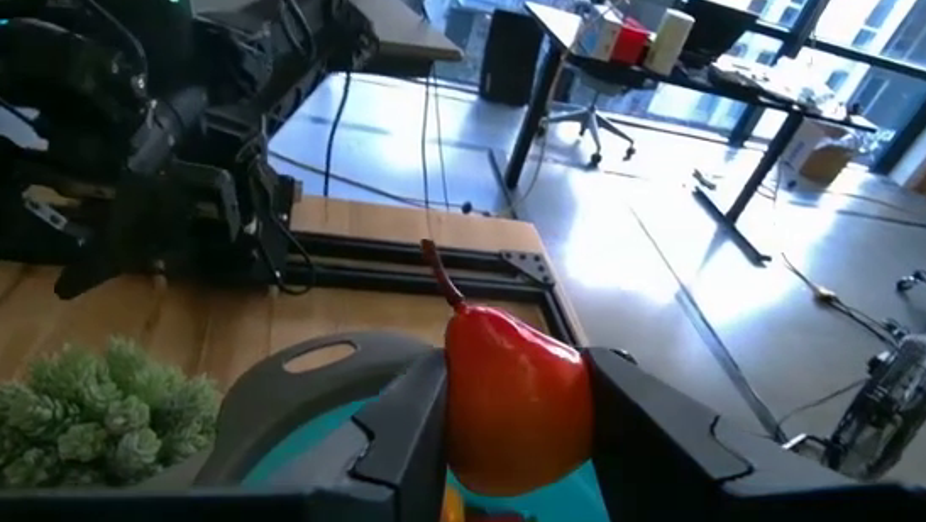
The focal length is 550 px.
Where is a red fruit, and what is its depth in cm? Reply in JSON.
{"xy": [508, 390], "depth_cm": 9.0}
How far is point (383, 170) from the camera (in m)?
2.667
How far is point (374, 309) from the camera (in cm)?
58.7
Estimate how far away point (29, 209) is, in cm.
33.0
